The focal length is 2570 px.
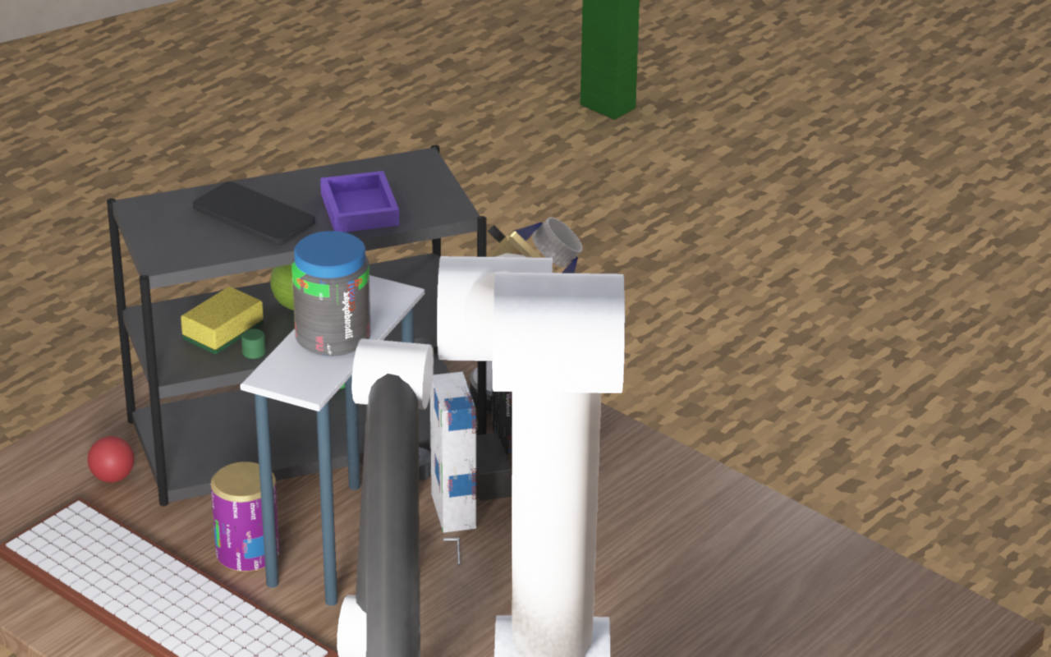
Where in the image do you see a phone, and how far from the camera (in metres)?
(254, 213), 3.011 metres

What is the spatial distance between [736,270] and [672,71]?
31.66 inches

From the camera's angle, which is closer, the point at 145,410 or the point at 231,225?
the point at 231,225

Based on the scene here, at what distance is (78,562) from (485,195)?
2222 millimetres

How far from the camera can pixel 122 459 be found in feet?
10.135

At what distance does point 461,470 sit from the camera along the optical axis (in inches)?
117.95

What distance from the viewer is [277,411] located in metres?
3.217

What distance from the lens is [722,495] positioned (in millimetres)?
3107

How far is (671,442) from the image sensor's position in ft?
10.490

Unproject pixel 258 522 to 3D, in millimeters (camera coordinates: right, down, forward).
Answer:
(-306, 222, 2939)

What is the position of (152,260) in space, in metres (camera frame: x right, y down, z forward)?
(-0.427, -0.078, 2.937)

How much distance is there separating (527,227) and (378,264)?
17.02 inches

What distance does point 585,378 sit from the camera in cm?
226.9

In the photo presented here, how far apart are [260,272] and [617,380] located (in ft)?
8.637

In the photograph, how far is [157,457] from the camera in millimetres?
3041

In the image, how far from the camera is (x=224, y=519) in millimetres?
2937

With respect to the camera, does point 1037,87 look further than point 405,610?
Yes

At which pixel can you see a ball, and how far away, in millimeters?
(111, 459), 3083 millimeters

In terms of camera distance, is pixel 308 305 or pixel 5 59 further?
pixel 5 59
